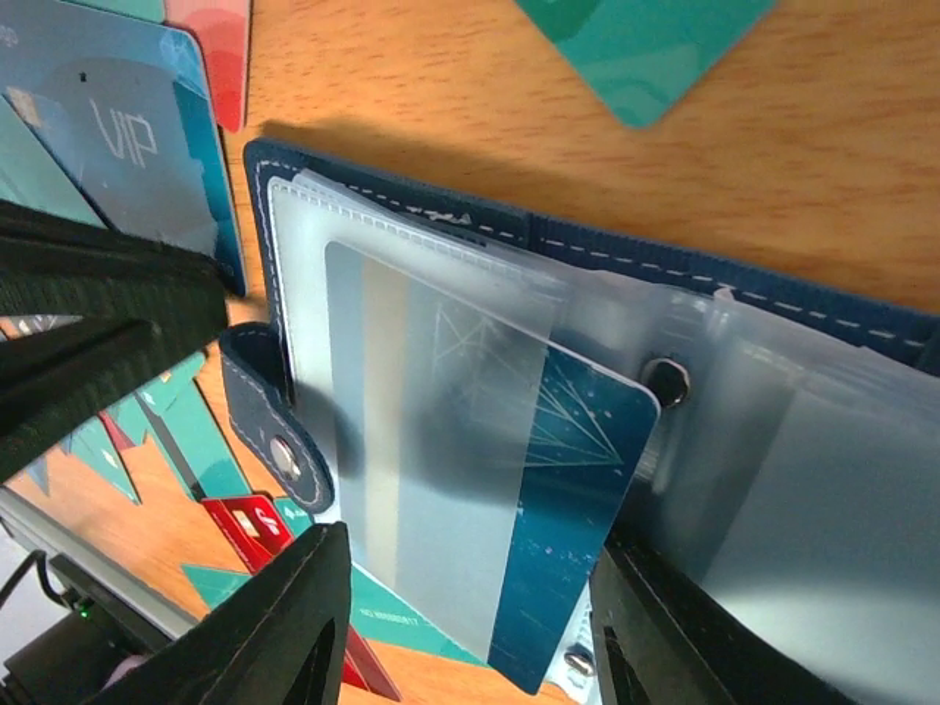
Looking at the wrist feed, should the fingers be moved up or down to point at the blue VIP card at 109,88?
Answer: Up
Looking at the wrist feed, should the fingers be moved up or down to point at the teal VIP card at 641,52?
Answer: Up
Would you say the teal VIP card at 641,52 is left or right of the gripper?
Answer: Right
my fingertips and the red VIP card at 250,520: how far apart?
Answer: Around 12.2 cm
left or right of the gripper, the blue VIP card at 109,88?
Answer: Left
how much further does the gripper need to advance to be level with the blue VIP card at 109,88
Answer: Around 5.7 cm
